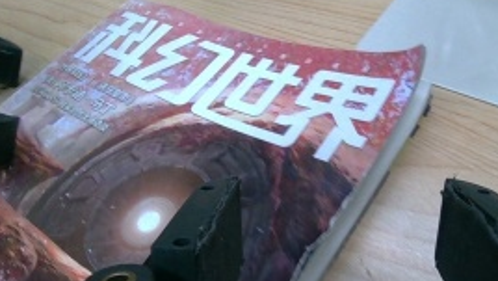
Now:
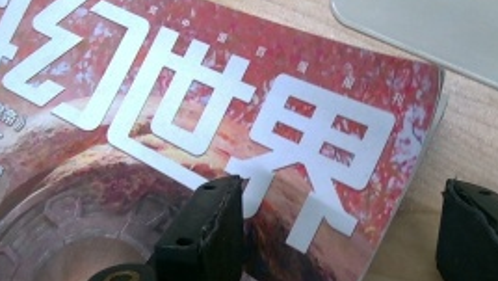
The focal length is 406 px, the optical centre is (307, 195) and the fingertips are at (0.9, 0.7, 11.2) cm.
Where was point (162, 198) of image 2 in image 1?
[224, 142]
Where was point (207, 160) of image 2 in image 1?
[262, 118]
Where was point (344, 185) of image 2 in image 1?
[359, 120]
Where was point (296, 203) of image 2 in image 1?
[323, 134]
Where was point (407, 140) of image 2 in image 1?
[403, 90]
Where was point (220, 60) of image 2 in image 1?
[279, 67]
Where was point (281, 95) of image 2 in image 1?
[319, 80]
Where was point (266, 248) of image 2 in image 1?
[298, 162]
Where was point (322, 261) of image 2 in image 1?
[339, 164]
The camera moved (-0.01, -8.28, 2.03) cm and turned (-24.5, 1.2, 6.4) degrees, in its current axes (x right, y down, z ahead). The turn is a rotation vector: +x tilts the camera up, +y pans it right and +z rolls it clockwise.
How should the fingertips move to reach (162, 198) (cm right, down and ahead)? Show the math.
In image 1: (224, 142)
Lens distortion: small
With the camera's turn undone = (224, 142) rotated by (24.5, -1.2, -6.4) degrees = (184, -46)
Shift in y = -46 − 198 = -244 px
Pixels from centre = -46 − 195 = -241 px
Depth = (focal length × move down − pixels from centre × move ahead) ÷ shift = (406 × (-8.28) − (-241) × 2.03) ÷ (-244) = (-3361.68 − (-489.23)) ÷ (-244) = -2872.45 ÷ (-244) = 11.8 cm
Right of the camera = (x − centre x) × depth ÷ focal length = (162 − 307) × 11.8 ÷ 406 = -4.2 cm
Down from the camera = (y − centre y) × depth ÷ focal length = (198 − 195) × 11.8 ÷ 406 = 0.1 cm
Offset = (right, down, depth) − fingertips = (-4.2, 0.1, 11.8) − (0.9, 0.7, 11.2) = (-5.1, -0.6, 0.6) cm
Would closing now pinch that exact spot? no
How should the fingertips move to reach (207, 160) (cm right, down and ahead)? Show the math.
In image 1: (262, 118)
Lens distortion: small
With the camera's turn undone = (262, 118) rotated by (24.5, -1.2, -6.4) degrees = (222, -84)
Shift in y = -84 − 160 = -244 px
Pixels from centre = -84 − 195 = -279 px
Depth = (focal length × move down − pixels from centre × move ahead) ÷ shift = (406 × (-8.28) − (-279) × 2.03) ÷ (-244) = (-3361.68 − (-566.37)) ÷ (-244) = -2795.31 ÷ (-244) = 11.5 cm
Right of the camera = (x − centre x) × depth ÷ focal length = (207 − 307) × 11.5 ÷ 406 = -2.8 cm
Down from the camera = (y − centre y) × depth ÷ focal length = (160 − 195) × 11.5 ÷ 406 = -1.0 cm
Offset = (right, down, depth) − fingertips = (-2.8, -1.0, 11.5) − (0.9, 0.7, 11.2) = (-3.7, -1.7, 0.3) cm
Would closing now pinch that exact spot? maybe
